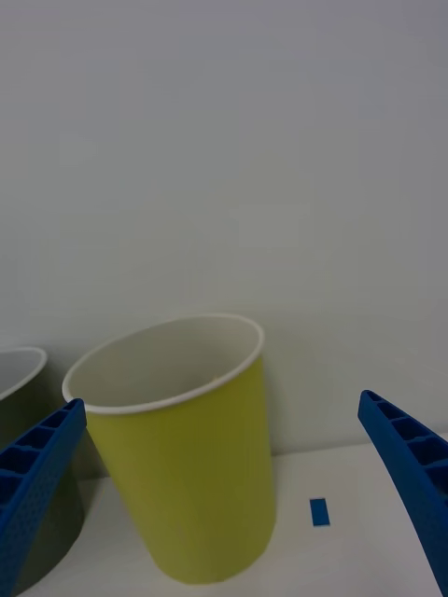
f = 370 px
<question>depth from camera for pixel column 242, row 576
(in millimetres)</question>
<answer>372</answer>
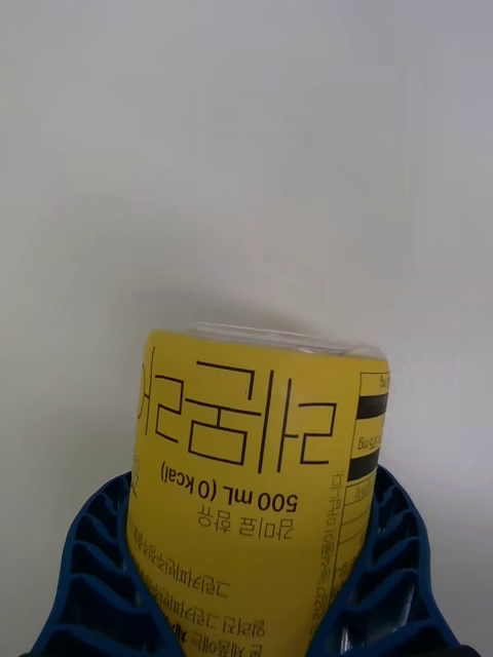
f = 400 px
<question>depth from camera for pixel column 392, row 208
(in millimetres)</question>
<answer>158</answer>
